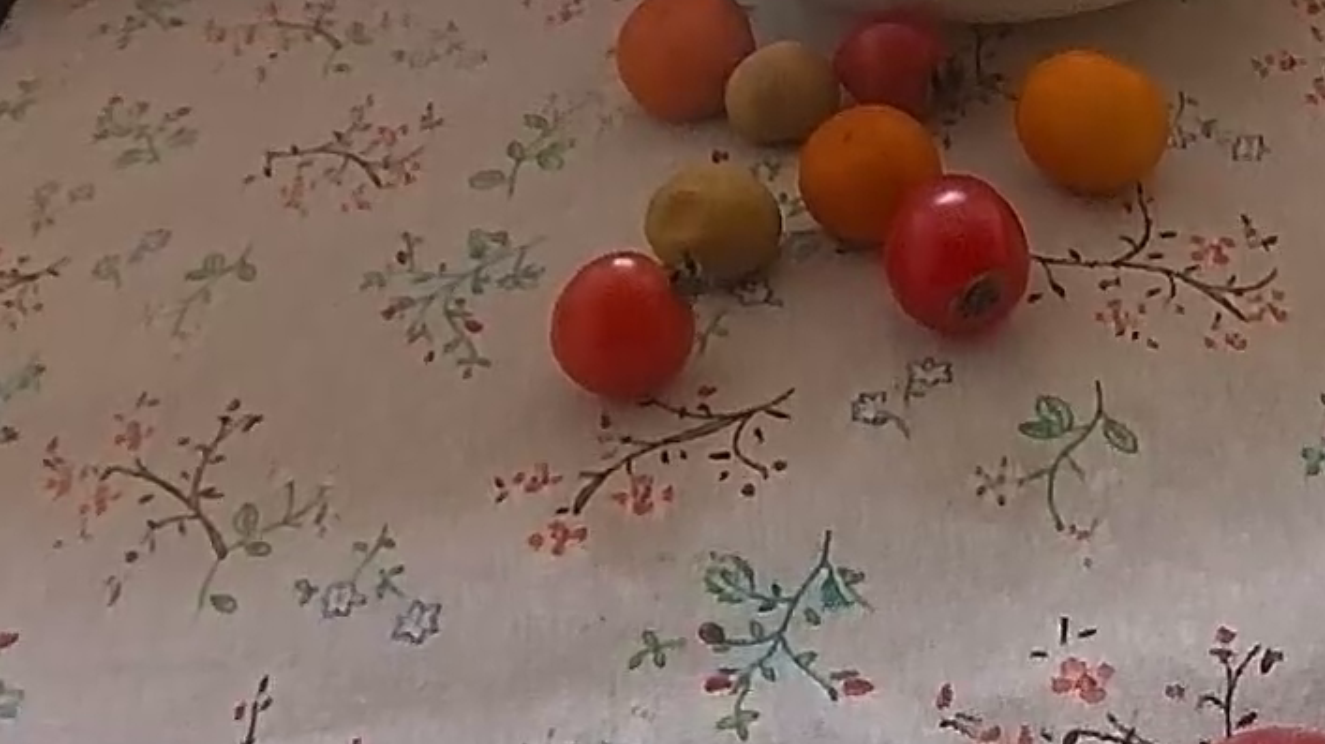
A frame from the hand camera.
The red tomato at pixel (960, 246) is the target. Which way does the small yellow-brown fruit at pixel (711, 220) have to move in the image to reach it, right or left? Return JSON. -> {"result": "right"}
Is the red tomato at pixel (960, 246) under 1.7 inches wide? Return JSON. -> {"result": true}
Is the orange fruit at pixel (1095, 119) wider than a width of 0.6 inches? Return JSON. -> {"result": true}
